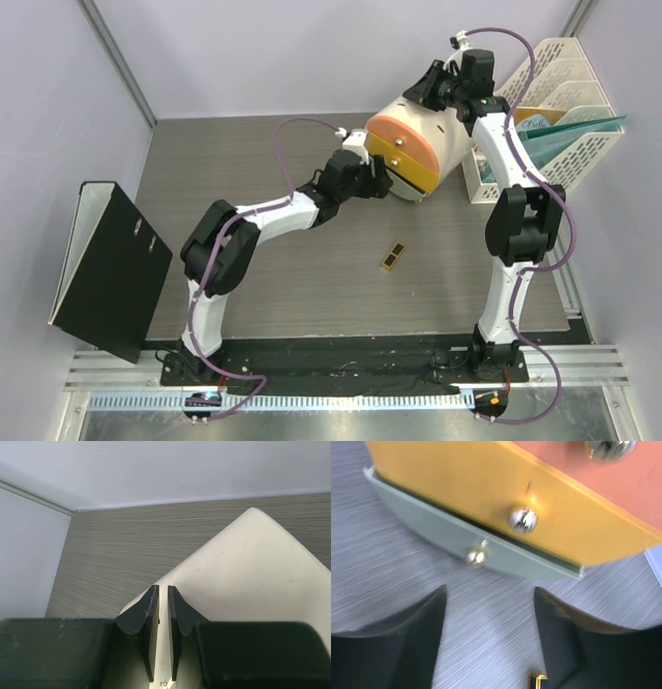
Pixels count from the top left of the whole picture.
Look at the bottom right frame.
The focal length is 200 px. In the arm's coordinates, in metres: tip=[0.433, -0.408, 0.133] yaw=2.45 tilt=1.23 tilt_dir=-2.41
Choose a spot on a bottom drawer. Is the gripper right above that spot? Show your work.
Bottom drawer: pixel (434, 529)
Where the gripper would land: (456, 607)
Offset right in the picture ≈ -0.040 m
Offset up in the picture ≈ 0.068 m
Picture right, in the arm's axes = (cos(yaw), sin(yaw)) = (cos(2.45), sin(2.45)) = (-0.770, 0.638)
Picture up, in the arm's axes = (-sin(yaw), cos(yaw)) = (-0.638, -0.770)
Move = offset right × picture right + offset up × picture up = -0.040 × (-0.770, 0.638) + 0.068 × (-0.638, -0.770) = (-0.013, -0.078) m
New position = tip + move = (0.433, -0.408) + (-0.013, -0.078) = (0.420, -0.486) m
Length of the move = √((-0.013)² + (-0.078)²) = 0.079 m
Lined up (within 0.02 m)? 0.079 ≥ 0.02, so no
